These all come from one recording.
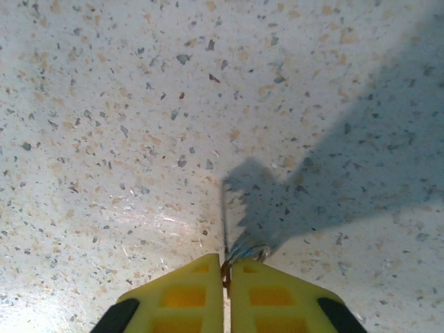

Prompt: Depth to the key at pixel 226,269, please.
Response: around 8.3 centimetres

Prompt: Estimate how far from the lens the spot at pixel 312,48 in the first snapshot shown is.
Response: around 8.2 centimetres

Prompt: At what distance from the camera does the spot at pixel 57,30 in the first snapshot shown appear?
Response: around 9.3 centimetres

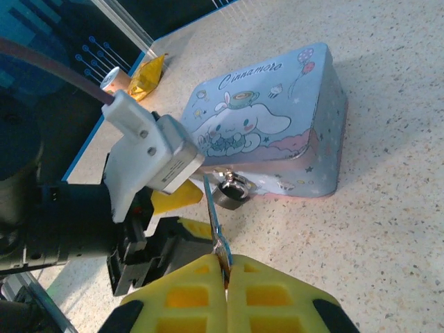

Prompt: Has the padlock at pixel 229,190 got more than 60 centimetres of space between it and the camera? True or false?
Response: false

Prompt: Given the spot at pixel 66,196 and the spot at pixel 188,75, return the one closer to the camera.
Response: the spot at pixel 66,196

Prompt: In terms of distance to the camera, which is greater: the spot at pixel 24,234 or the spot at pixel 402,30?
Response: the spot at pixel 402,30

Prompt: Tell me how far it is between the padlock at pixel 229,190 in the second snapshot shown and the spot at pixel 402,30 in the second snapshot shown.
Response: around 26.0 centimetres

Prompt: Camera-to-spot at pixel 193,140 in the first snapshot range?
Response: around 9.4 centimetres

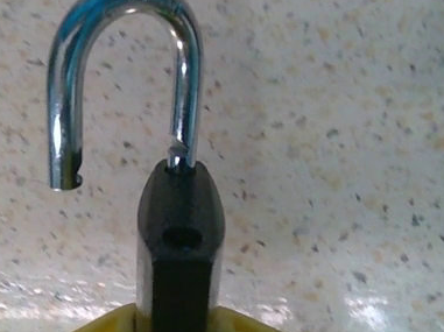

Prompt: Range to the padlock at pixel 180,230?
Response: around 7.0 centimetres

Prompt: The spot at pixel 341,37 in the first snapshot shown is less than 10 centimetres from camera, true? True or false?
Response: true

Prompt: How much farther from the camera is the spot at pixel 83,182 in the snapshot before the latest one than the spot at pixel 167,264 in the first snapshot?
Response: 51.5 centimetres

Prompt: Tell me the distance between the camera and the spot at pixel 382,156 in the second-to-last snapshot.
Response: around 23.9 centimetres

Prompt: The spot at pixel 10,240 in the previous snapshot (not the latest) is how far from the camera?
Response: around 15.7 centimetres

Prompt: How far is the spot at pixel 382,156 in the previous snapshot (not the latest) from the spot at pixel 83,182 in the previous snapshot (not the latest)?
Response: around 60.1 centimetres

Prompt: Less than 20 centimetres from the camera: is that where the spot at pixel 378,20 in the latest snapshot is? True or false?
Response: true

